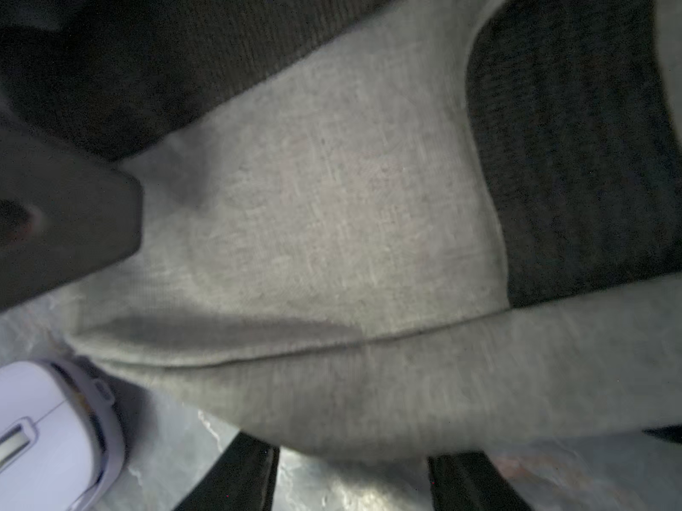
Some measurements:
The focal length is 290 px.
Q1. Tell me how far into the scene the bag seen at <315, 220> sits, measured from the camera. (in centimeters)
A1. Somewhere near 7.9 cm.

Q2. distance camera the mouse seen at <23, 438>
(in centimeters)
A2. Approximately 9.7 cm.

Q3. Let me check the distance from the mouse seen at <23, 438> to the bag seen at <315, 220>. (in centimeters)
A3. Approximately 11.9 cm.

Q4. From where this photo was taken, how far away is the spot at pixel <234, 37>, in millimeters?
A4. Roughly 74 mm from the viewpoint.

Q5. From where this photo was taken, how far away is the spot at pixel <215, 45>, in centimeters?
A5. 7.6 cm from the camera.

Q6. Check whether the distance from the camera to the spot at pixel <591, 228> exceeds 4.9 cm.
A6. yes

